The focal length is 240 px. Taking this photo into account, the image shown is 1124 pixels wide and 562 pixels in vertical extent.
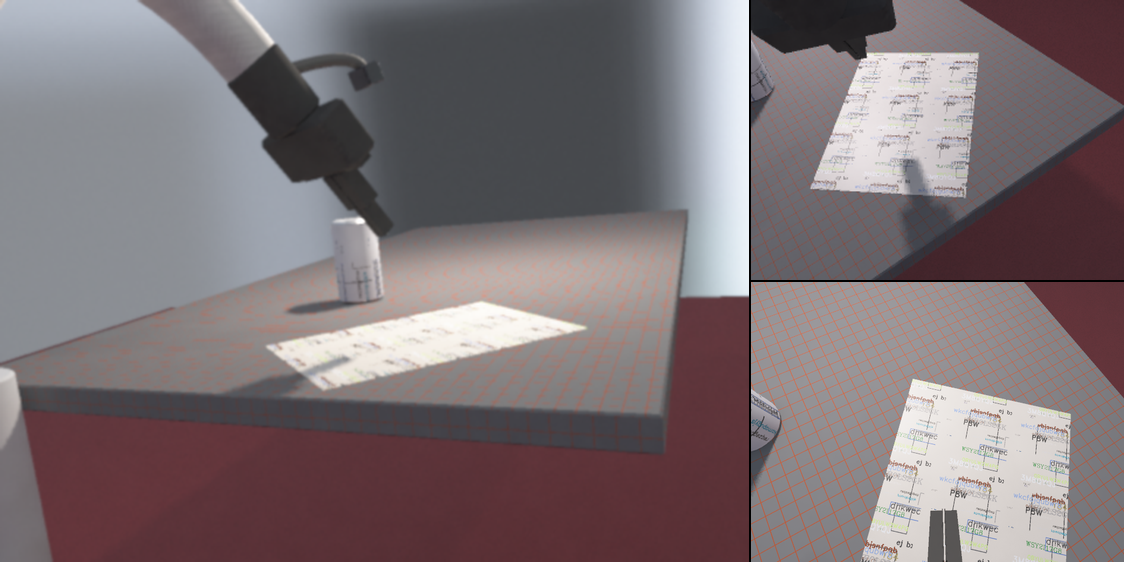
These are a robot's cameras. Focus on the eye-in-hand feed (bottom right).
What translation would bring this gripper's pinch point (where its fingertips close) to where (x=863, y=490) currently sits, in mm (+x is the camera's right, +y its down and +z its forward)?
(-86, 14, 116)

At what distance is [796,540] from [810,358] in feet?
0.716

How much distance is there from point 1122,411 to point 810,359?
416mm

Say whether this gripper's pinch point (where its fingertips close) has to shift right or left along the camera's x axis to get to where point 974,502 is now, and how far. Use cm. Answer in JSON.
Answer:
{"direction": "right", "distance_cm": 3.7}

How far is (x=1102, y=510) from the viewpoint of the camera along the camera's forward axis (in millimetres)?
273

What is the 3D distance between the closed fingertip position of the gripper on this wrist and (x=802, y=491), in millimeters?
189

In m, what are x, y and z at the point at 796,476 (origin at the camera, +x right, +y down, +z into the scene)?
(-0.157, 0.061, 0.266)

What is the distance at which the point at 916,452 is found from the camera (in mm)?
282

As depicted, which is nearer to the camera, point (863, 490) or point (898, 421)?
point (863, 490)

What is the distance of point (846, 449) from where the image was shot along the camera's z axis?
0.279 m

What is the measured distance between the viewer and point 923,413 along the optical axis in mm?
298

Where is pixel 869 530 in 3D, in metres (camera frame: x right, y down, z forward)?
(-0.072, 0.115, 0.252)

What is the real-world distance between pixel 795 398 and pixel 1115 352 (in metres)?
1.783

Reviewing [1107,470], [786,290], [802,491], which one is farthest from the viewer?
[786,290]

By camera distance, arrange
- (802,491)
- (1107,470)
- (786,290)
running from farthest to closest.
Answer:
(786,290) > (1107,470) > (802,491)

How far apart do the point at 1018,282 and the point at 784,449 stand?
16.14 inches

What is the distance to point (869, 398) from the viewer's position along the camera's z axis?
30.1 centimetres

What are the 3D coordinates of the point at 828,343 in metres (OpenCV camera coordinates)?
(-0.148, -0.106, 0.324)

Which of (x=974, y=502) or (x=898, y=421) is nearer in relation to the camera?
(x=974, y=502)

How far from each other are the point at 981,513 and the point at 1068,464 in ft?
0.400

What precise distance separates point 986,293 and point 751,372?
13.62 inches

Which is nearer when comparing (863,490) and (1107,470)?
(863,490)

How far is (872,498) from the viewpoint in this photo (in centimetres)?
26.3

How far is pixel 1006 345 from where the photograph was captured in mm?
339

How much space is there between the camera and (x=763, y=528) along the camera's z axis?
0.813 ft

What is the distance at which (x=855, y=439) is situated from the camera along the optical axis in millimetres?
283
